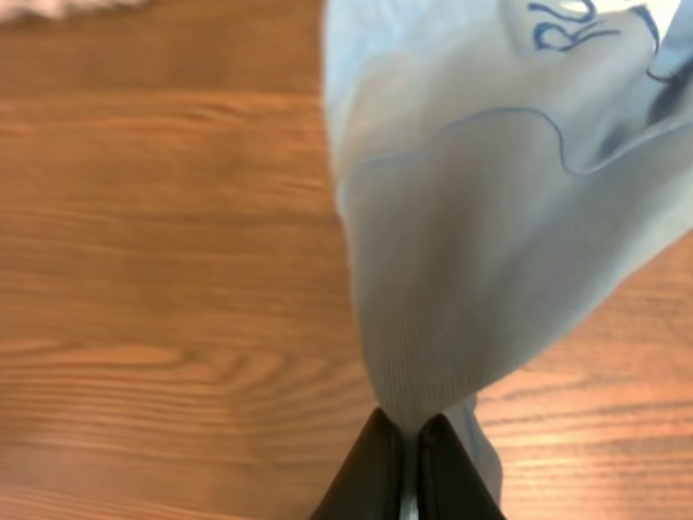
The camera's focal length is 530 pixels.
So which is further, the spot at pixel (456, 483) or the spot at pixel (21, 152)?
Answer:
The spot at pixel (21, 152), I'd say.
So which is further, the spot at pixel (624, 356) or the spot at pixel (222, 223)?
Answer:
The spot at pixel (222, 223), I'd say.
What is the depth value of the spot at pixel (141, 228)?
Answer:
Depth: 0.35 m.
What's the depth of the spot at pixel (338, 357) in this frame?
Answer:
I'd say 0.33 m.
